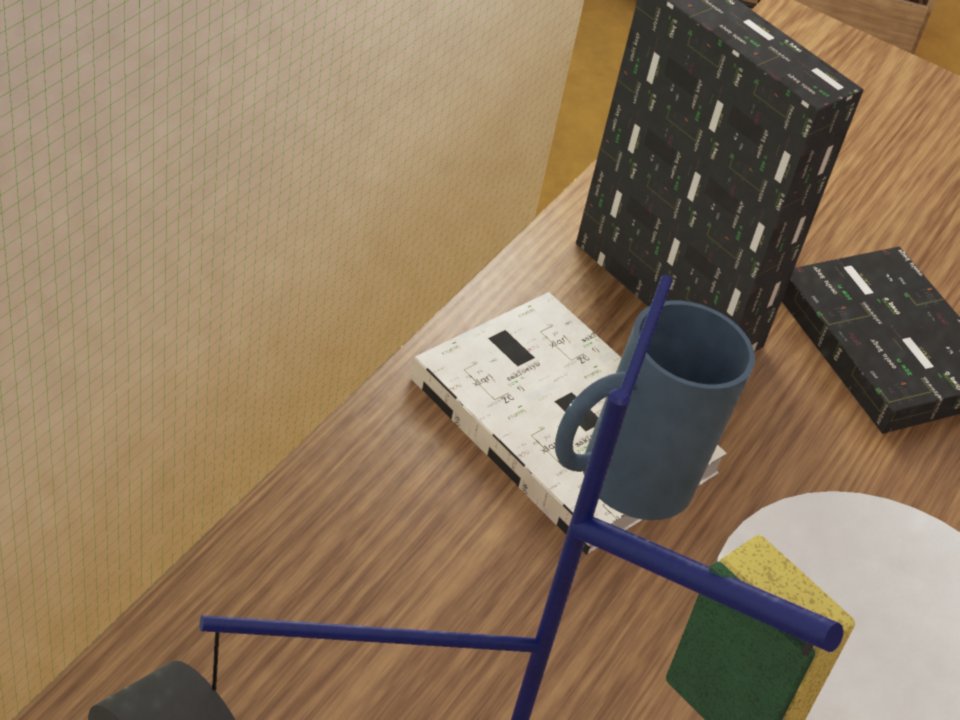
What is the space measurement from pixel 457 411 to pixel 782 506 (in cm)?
26.2

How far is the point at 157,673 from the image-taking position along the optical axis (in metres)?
0.847

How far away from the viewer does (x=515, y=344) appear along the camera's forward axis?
4.266 ft

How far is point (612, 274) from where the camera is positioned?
1413 millimetres

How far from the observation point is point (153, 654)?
3.530 ft

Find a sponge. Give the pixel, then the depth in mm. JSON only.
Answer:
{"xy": [751, 651], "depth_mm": 721}

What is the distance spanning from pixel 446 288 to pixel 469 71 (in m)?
0.360

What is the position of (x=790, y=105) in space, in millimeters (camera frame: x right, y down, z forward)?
(228, -187, 1176)

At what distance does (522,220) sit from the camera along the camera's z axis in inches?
85.17

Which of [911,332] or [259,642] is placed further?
[911,332]

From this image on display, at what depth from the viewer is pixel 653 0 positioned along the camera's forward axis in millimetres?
1242

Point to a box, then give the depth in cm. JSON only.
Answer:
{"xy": [882, 334], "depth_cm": 137.1}

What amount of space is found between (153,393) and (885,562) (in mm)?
676

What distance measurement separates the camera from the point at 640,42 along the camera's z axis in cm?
127.2

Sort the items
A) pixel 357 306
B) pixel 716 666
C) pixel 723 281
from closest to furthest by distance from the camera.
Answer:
pixel 716 666, pixel 723 281, pixel 357 306

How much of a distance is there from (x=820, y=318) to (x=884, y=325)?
0.186 feet

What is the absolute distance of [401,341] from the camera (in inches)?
78.14

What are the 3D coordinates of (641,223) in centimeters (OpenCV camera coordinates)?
(13.7, -11.6, 135.6)

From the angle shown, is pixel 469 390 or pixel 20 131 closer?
pixel 20 131
